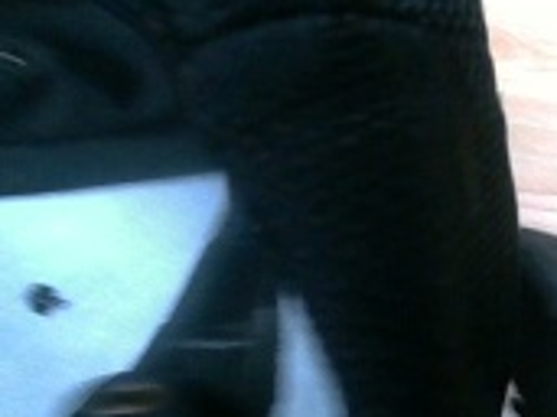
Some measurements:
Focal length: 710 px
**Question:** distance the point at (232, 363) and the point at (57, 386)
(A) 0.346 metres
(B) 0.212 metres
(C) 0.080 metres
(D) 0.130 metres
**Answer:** (D)

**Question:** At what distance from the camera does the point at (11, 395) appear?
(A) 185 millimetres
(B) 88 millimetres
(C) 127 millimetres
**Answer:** (A)

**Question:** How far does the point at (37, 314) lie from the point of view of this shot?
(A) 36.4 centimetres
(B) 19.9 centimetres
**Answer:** (B)

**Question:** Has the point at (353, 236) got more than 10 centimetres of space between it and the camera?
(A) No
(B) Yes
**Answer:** (A)

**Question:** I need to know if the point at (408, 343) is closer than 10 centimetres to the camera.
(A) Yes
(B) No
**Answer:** (A)

